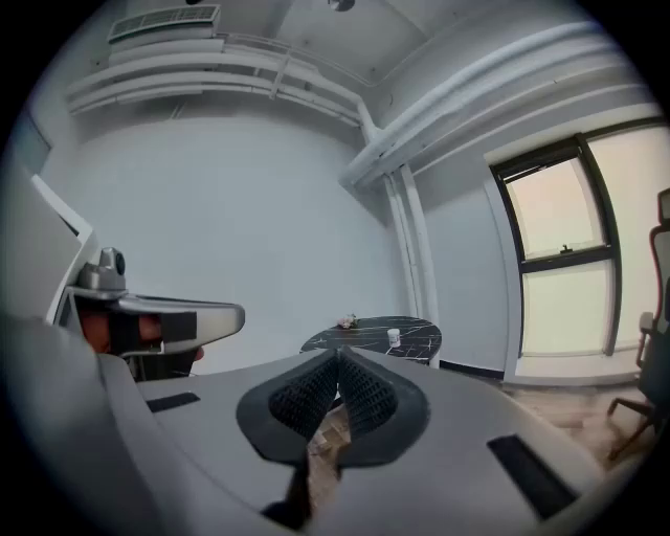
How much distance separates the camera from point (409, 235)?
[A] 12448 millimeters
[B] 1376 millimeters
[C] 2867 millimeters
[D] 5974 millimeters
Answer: [B]
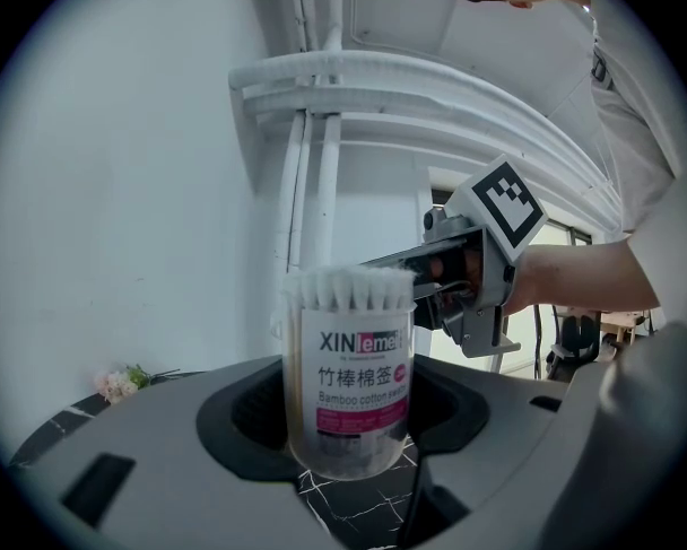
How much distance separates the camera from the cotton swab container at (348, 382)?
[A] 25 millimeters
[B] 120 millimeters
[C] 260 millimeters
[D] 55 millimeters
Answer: [D]
